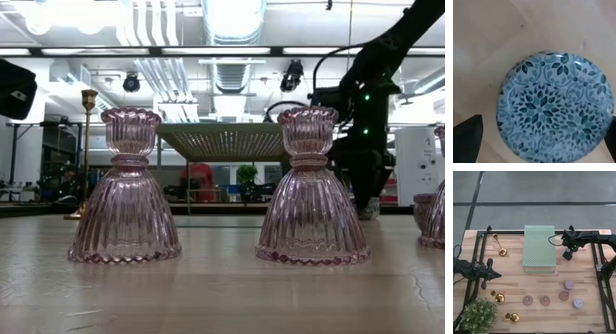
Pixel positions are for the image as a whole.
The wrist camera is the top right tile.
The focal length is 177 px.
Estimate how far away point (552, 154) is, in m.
0.093
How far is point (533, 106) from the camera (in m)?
0.088
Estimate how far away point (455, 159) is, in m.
0.073
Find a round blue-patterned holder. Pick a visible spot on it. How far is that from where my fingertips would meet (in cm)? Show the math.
Where the fingertips would meet: pixel (546, 123), depth ≈ 10.9 cm
Round blue-patterned holder: pixel (553, 106), depth ≈ 8.8 cm
Ahead = object depth − fingertip depth = 8.8 − 10.9 = -2.1 cm
Right of the fingertips ≈ 0.2 cm
Down from the fingertips ≈ -1.2 cm
Straight-line distance = √(ahead² + right² + down²) = √((-2.1)² + 0.2² + (-1.2)²) = 2.4 cm
